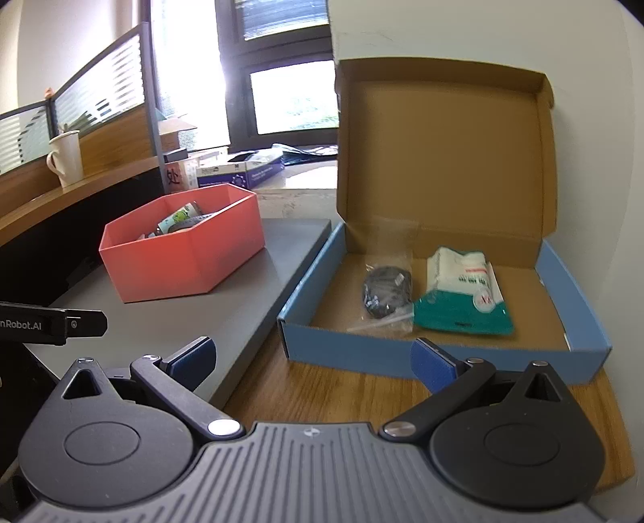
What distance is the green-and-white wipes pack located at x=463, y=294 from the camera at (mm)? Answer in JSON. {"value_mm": 316}
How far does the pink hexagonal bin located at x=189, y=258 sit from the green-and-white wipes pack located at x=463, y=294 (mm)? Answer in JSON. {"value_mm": 319}
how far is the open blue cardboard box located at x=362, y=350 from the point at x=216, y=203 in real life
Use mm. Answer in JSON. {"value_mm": 401}
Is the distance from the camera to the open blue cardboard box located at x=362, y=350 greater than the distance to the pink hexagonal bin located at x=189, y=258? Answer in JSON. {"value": false}
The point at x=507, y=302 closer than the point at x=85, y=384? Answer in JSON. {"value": false}
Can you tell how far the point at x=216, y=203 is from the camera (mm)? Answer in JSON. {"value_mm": 523}
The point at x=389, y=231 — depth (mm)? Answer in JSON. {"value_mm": 426}
